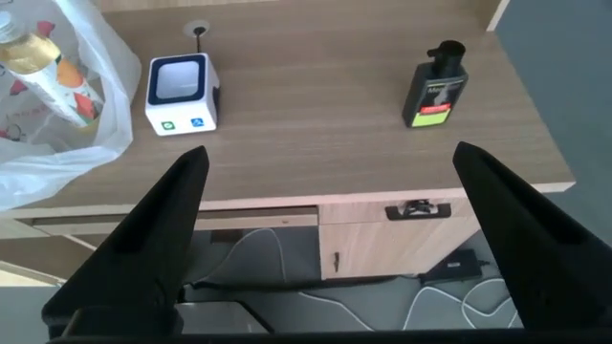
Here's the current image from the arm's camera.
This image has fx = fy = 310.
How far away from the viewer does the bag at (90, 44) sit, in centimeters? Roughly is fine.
45 cm
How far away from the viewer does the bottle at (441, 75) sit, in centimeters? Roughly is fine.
40 cm
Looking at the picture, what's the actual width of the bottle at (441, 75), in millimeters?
68 mm
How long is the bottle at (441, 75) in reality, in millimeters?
130 mm
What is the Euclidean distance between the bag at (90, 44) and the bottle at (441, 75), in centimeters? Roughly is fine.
49 cm
